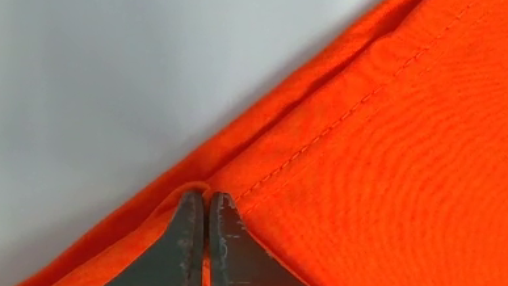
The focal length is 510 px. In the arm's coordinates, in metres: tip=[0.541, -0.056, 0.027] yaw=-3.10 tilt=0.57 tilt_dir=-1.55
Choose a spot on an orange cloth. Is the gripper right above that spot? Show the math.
Orange cloth: pixel (445, 152)
Going straight down, the gripper lands at: (202, 187)
Error right in the image: about 0.074 m
Error up in the image: about 0.011 m
Image right, in the arm's axes = (cos(yaw), sin(yaw)) = (cos(-3.10), sin(-3.10)) = (-0.999, -0.042)
Image up, in the arm's axes = (-sin(yaw), cos(yaw)) = (0.042, -0.999)
Move = error right * image right + error up * image up = 0.074 * (-0.999, -0.042) + 0.011 * (0.042, -0.999) = (-0.073, -0.014) m
Goal = tip + move = (0.541, -0.056) + (-0.073, -0.014) = (0.468, -0.070) m
Distance to move = sqrt((-0.073)^2 + (-0.014)^2) = 0.074 m
Lined up (within 0.02 m)? 0.074 >= 0.02, so no
